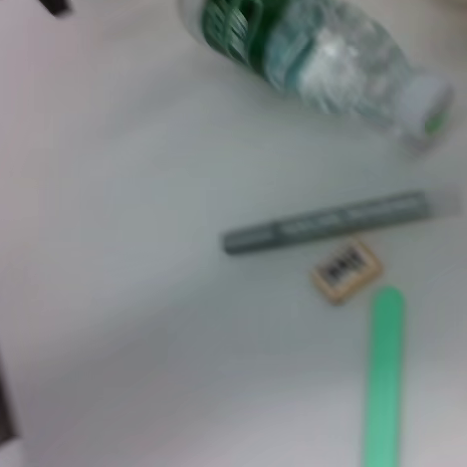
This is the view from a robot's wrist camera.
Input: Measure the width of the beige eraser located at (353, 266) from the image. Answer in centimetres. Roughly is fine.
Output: 2 centimetres
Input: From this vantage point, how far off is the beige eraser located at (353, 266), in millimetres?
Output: 310 millimetres
